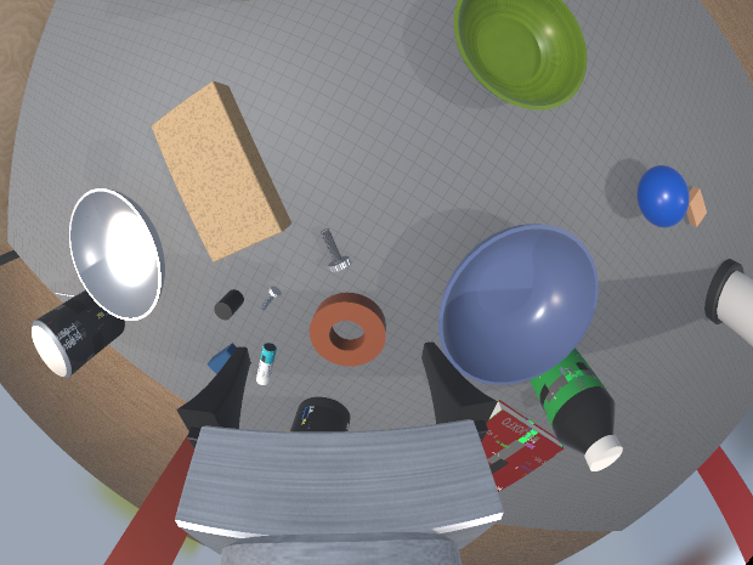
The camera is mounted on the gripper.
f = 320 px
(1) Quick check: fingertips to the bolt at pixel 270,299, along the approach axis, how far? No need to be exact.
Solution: 126 mm
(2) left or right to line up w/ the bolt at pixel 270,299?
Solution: Left
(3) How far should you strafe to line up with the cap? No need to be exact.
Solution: Left: 94 mm
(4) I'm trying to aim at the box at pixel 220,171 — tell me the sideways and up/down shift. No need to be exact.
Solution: Left: 89 mm, up: 65 mm
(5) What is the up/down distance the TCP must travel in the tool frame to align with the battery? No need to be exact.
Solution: Down: 125 mm
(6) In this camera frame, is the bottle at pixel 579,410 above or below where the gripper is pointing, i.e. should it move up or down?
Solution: Down
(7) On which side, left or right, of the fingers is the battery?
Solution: Left
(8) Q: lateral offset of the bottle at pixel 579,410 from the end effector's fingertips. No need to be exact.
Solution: Right: 192 mm
